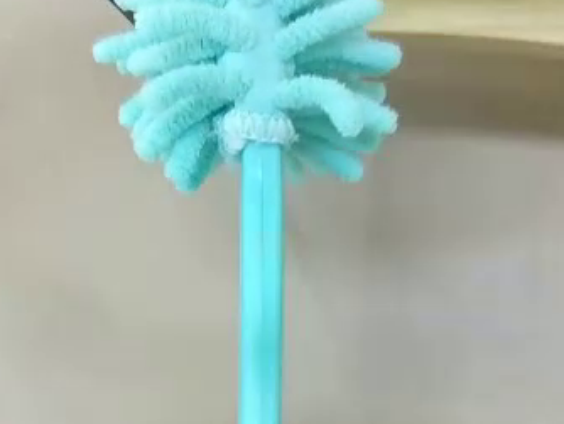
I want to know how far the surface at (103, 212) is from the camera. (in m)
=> 0.511 m.
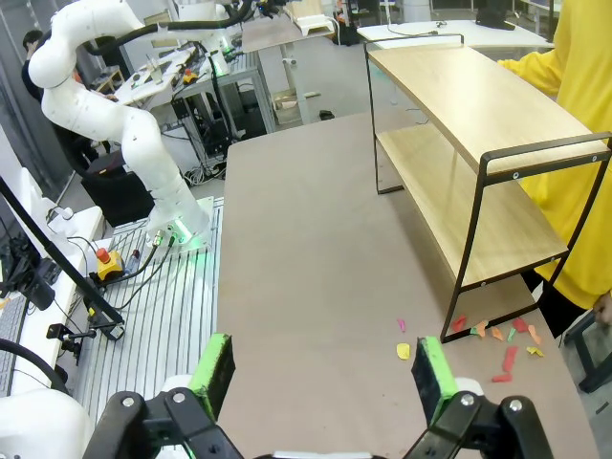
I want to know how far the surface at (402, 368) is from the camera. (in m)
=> 0.501 m.
